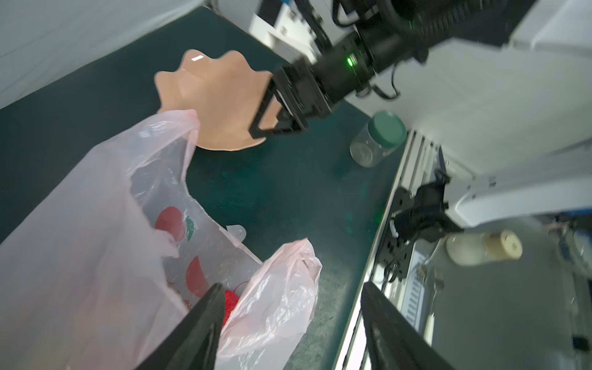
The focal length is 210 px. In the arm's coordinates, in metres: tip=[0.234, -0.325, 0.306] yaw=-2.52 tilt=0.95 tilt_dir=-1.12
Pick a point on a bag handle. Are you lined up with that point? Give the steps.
Bag handle: at (281, 288)
Where the gripper would land if it went straight down: (262, 296)
Offset right in the picture ≈ 0.019 m
Offset up in the picture ≈ 0.006 m
Picture right, in the arm's axes = (cos(yaw), sin(yaw)) = (cos(-2.52), sin(-2.52)) = (-0.813, -0.582)
Picture up, in the arm's axes = (-sin(yaw), cos(yaw)) = (0.582, -0.813)
Move = offset right × picture right + offset up × picture up = 0.019 × (-0.813, -0.582) + 0.006 × (0.582, -0.813) = (-0.012, -0.016) m
New position = tip + move = (0.234, -0.325) + (-0.012, -0.016) = (0.222, -0.341) m
Distance to move = √((-0.012)² + (-0.016)²) = 0.02000 m
Lined up (within 0.02 m)? 0.02000 ≥ 0.02, so no
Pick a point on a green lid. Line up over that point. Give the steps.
Green lid: at (378, 137)
Where the gripper would land if it went straight down: (262, 296)
Offset right in the picture ≈ 0.234 m
Offset up in the picture ≈ 0.268 m
Picture right, in the arm's axes = (cos(yaw), sin(yaw)) = (cos(-2.52), sin(-2.52)) = (-0.813, -0.582)
Picture up, in the arm's axes = (-sin(yaw), cos(yaw)) = (0.582, -0.813)
Move = offset right × picture right + offset up × picture up = 0.234 × (-0.813, -0.582) + 0.268 × (0.582, -0.813) = (-0.034, -0.354) m
New position = tip + move = (0.234, -0.325) + (-0.034, -0.354) = (0.200, -0.679) m
Distance to move = √((-0.034)² + (-0.354)²) = 0.356 m
Lined up already (within 0.02 m)? 0.356 ≥ 0.02, so no
